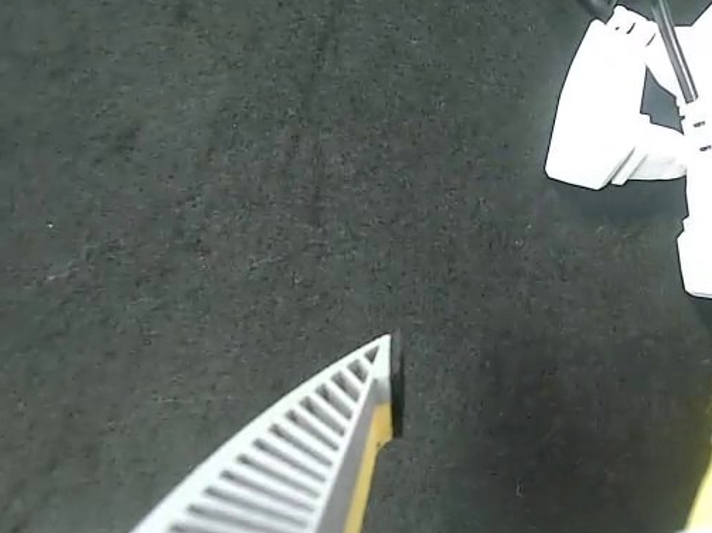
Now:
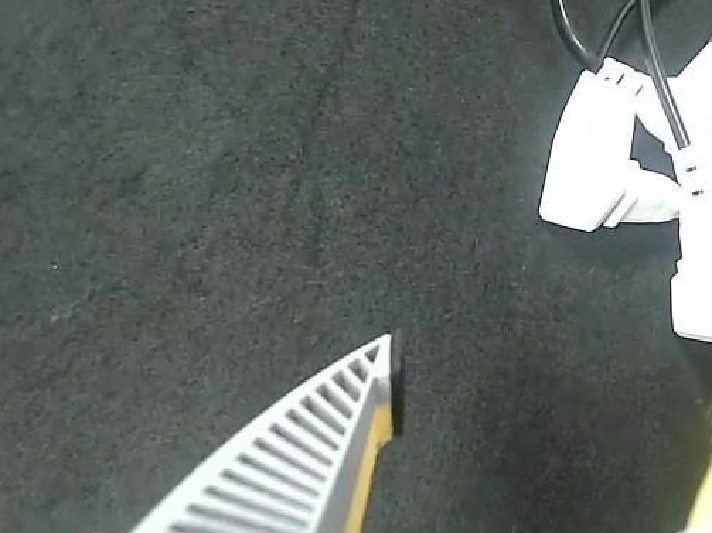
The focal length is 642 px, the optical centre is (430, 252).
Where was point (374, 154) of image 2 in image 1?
[375, 110]
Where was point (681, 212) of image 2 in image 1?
[688, 169]
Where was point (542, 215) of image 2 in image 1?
[548, 173]
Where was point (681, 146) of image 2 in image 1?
[689, 99]
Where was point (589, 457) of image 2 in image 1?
[594, 417]
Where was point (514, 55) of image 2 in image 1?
[521, 6]
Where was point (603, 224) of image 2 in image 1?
[611, 181]
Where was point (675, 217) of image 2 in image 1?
[684, 174]
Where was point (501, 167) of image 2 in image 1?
[507, 123]
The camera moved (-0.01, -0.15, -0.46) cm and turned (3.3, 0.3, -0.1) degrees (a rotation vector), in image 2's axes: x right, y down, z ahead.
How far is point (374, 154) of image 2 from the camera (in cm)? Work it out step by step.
Match in image 1: (375, 110)
Lens distortion: small
With the camera's turn undone = (375, 110) rotated by (-3.3, -0.3, 0.1) degrees = (372, 148)
Parallax in y = 148 - 154 = -6 px, too small to triangulate
Depth ≈ 22.7 cm
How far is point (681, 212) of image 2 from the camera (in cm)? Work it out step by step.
Match in image 1: (688, 169)
Lens distortion: small
With the camera's turn undone = (688, 169) rotated by (-3.3, -0.3, 0.1) degrees = (683, 207)
Parallax in y = 207 - 212 = -5 px, too small to triangulate
Depth ≈ 20.9 cm
